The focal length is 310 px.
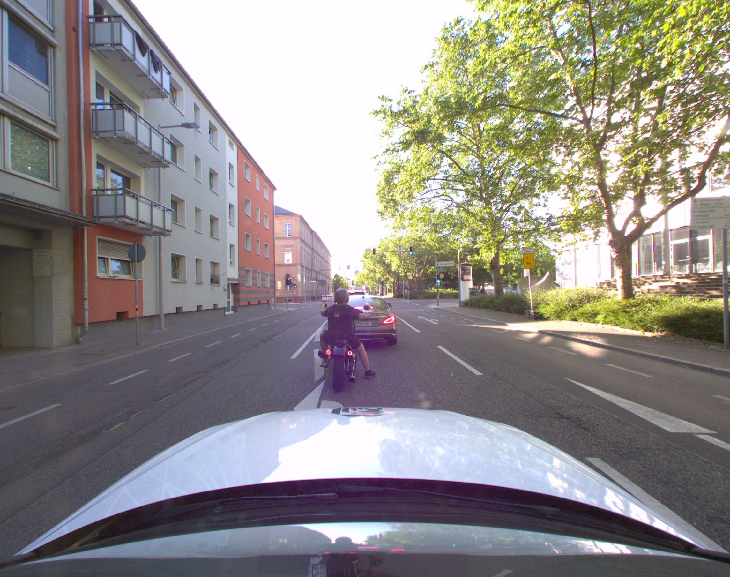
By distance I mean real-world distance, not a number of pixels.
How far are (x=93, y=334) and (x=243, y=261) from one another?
44.1 ft

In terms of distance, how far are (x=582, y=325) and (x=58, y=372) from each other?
15649mm

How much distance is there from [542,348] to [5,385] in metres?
11.8

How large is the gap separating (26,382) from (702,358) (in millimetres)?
13568

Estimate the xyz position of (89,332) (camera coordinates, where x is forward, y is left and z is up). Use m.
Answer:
(9.58, 8.91, -1.39)

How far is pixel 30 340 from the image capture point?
28.4 feet

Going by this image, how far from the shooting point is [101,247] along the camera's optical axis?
10.4 metres

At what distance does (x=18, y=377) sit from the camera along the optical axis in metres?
5.94

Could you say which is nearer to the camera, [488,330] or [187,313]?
[488,330]

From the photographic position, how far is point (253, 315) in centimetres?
2124

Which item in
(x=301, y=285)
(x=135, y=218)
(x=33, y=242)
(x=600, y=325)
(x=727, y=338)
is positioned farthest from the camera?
(x=301, y=285)

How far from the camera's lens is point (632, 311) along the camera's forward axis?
34.5 feet

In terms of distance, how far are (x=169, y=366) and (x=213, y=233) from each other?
14047 millimetres

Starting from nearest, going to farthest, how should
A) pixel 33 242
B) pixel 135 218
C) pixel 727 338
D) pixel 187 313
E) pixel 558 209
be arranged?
pixel 727 338
pixel 33 242
pixel 135 218
pixel 187 313
pixel 558 209

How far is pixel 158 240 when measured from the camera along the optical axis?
12.9 meters

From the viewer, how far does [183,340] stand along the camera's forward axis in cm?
1077

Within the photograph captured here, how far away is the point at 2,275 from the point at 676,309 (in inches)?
773

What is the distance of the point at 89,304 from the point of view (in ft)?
31.1

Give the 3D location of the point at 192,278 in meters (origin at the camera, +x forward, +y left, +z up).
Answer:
(15.61, 8.95, 0.50)

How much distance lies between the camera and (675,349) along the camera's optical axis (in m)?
7.70

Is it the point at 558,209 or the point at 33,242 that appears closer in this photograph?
the point at 33,242

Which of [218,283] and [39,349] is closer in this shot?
[39,349]

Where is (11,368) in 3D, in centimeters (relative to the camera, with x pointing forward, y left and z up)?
(645, 776, -172)
